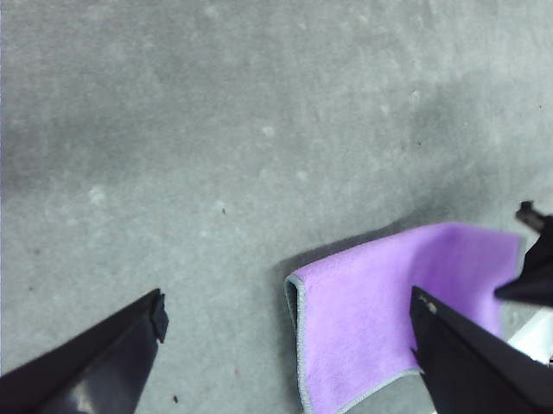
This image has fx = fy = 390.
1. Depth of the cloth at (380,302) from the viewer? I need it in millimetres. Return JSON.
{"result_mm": 343}
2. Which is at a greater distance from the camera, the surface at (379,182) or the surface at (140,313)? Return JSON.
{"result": "surface at (379,182)"}
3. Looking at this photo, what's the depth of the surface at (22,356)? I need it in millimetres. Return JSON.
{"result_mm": 213}
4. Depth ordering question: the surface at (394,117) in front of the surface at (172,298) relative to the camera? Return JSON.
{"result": false}
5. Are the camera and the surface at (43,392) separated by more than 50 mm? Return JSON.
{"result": true}
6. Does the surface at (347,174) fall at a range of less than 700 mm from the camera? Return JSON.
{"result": true}
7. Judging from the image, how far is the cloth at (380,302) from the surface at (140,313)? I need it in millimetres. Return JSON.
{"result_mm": 272}
